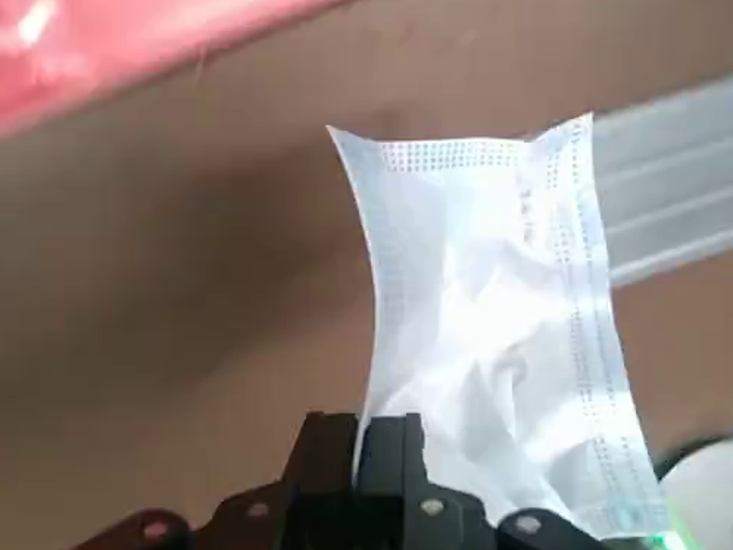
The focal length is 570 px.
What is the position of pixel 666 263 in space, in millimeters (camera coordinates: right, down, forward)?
(259, -9, 477)

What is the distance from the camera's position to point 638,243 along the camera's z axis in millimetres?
464

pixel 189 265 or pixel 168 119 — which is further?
pixel 189 265

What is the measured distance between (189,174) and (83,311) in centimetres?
13.9

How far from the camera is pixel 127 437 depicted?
19.64 inches

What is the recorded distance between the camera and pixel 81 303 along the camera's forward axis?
43.7 cm

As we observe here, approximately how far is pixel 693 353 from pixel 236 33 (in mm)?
487

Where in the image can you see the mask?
(490, 303)

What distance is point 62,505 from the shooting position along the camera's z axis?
526 millimetres

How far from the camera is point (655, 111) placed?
413 millimetres

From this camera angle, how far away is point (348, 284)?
0.454 m

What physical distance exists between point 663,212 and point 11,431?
0.566m

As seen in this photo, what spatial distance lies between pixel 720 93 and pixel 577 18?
13.3cm

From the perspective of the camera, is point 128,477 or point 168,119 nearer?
point 168,119

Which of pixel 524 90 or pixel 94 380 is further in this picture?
pixel 94 380

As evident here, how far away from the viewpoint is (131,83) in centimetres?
37.0

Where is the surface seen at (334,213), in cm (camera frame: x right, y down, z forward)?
(-2.3, -4.6, 42.6)

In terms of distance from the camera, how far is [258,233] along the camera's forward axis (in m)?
0.426
